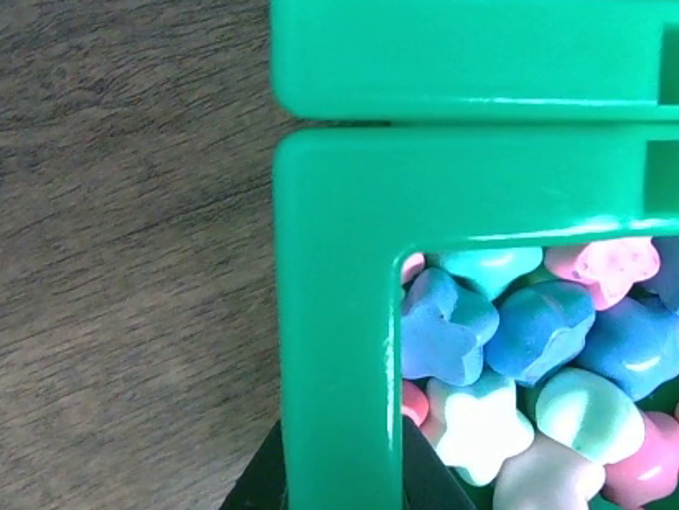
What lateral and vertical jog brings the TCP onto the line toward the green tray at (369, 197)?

right: 0.2 cm, then up: 5.1 cm

